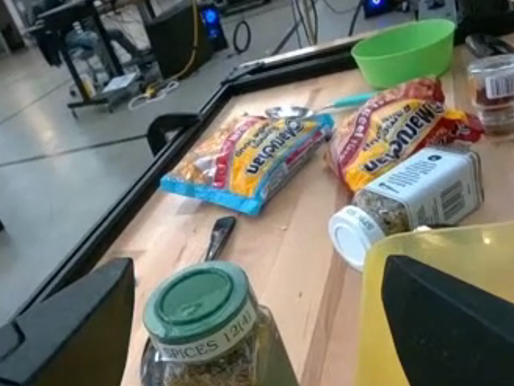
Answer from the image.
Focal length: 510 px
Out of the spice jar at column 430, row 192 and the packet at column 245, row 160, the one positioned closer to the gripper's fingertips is the spice jar.
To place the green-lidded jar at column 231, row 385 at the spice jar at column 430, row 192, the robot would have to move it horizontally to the right in the image.
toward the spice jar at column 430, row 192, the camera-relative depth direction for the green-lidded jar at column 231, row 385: farther
